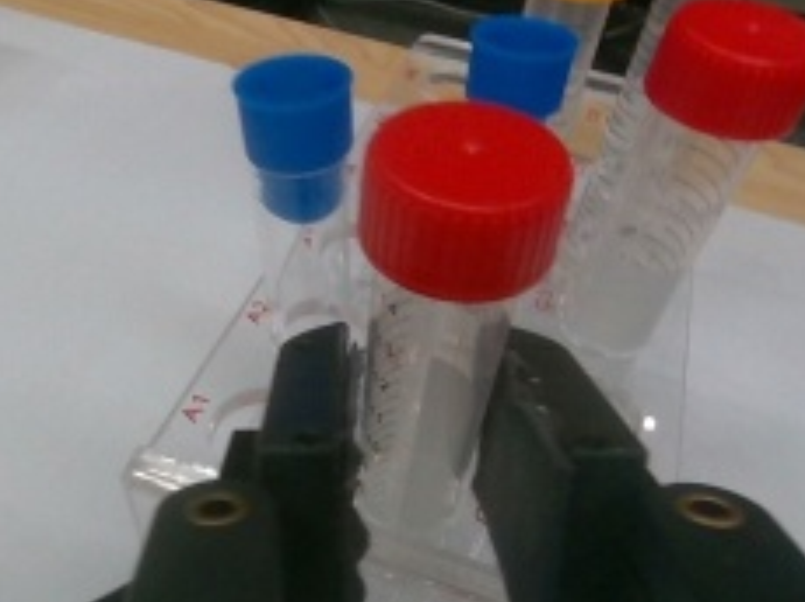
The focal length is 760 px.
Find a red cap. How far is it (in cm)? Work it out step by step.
Location: (470, 176)
Endpoints: (364, 178), (562, 224)
Size in pixels = √((562 - 364)² + (224 - 178)²) = 203 px
Physical size ≈ 1.6 cm
Depth = focal length × physical size / size in pixels = 760 × 1.6 / 203 = 6.0 cm
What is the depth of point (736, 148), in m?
0.104
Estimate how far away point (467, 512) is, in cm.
9.4
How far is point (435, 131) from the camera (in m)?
0.062
